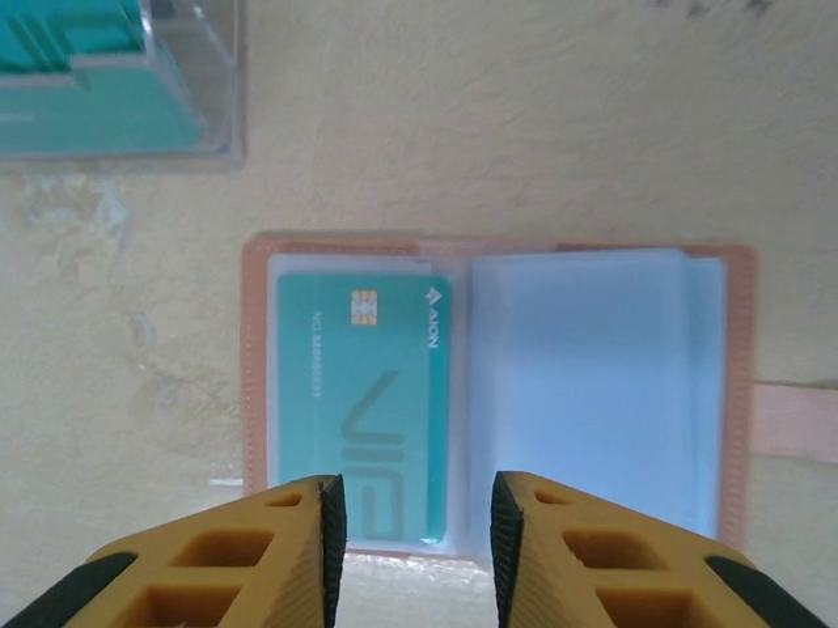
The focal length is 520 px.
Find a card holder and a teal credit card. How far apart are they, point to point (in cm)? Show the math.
Card holder: at (504, 287), depth ≈ 16.3 cm
Teal credit card: at (362, 339), depth ≈ 16.2 cm
Offset across the image ≈ 4.8 cm
Depth offset = 16.3 - 16.2 = 0.1 cm
Total distance = sqrt(offset across the image^2 + depth offset^2) = sqrt(4.8^2 + 0.1^2) = 4.8 cm
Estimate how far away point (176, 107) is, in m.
0.153
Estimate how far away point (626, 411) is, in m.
0.157
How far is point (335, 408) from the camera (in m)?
0.164
